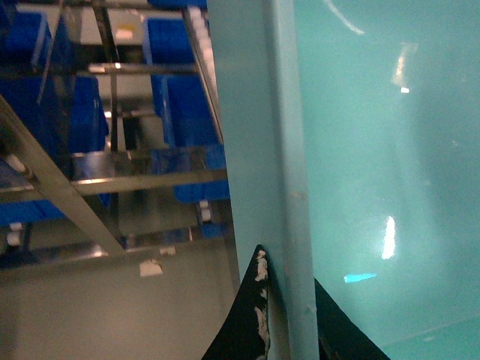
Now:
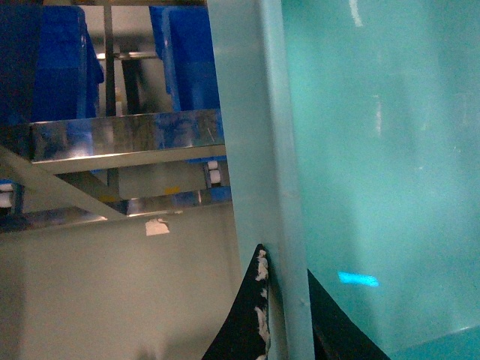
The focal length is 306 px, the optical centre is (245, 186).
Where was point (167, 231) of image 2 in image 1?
[160, 272]
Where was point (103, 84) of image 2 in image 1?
[109, 136]
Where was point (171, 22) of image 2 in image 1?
[169, 87]
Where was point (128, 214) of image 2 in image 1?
[127, 249]
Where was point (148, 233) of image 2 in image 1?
[142, 274]
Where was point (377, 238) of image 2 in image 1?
[324, 207]
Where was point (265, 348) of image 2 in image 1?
on the gripper
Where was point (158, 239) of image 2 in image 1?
[152, 280]
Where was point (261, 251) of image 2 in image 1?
on the gripper
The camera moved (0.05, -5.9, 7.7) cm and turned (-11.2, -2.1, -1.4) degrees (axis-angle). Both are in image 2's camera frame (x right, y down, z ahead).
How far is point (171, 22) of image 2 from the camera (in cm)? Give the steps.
In image 1: (169, 87)
Lens distortion: small
With the camera's turn undone = (169, 87) rotated by (11.2, 2.1, 1.4) degrees = (178, 15)
Shift in x = 178 - 171 = 7 px, too small to triangulate
Depth ~ 68.4 cm
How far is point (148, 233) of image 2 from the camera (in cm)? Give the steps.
In image 1: (142, 274)
Lens distortion: small
With the camera's turn undone = (142, 274) rotated by (11.2, 2.1, 1.4) degrees = (156, 209)
Shift in y = 209 - 233 = -24 px
Pixels from centre = 209 - 186 = 23 px
Depth = (focal length * move down - pixels from centre * move ahead) / shift = (306 * (-5.9) - 23 * 7.7) / (-24) = (-1805.4 - 177.1) / (-24) = -1982.5 / (-24) = 82.6 cm
